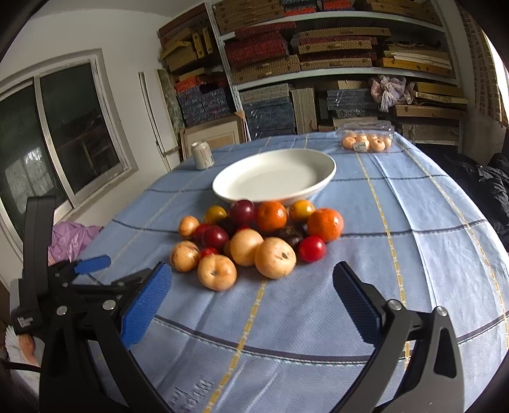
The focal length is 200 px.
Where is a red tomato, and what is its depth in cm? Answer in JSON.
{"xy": [311, 248], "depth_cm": 21.4}
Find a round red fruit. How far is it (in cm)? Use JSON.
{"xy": [242, 211], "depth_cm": 26.6}
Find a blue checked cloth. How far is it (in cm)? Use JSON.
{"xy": [267, 346], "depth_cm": 14.9}
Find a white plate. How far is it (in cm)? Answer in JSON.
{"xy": [283, 175], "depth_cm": 43.0}
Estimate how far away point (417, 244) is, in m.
0.183
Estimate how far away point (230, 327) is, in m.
0.174
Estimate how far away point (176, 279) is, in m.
0.248
